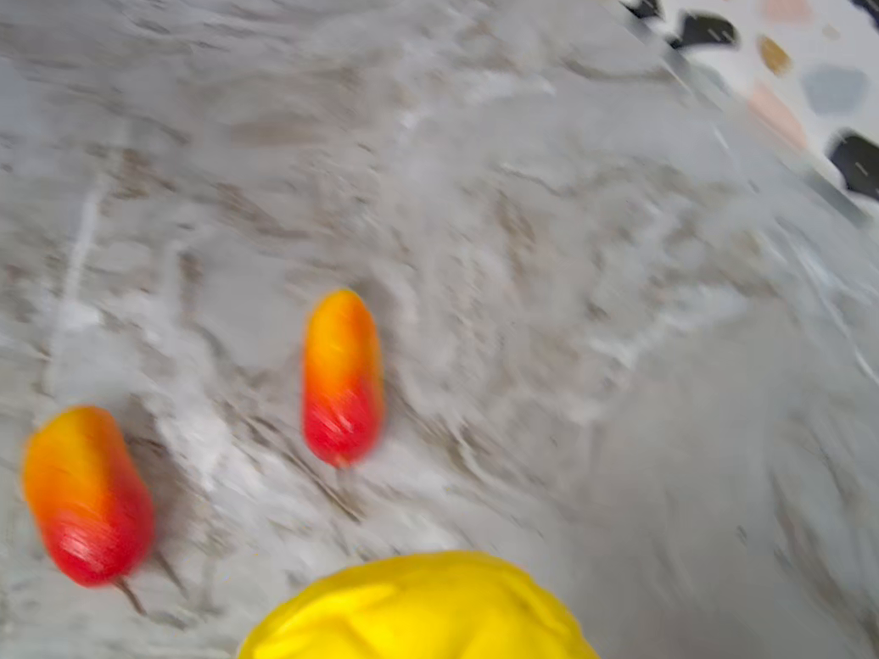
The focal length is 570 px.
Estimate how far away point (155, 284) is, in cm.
32.6
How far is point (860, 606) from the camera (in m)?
0.294
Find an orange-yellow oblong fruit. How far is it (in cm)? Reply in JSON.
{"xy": [84, 485], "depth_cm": 24.6}
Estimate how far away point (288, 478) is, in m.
0.295
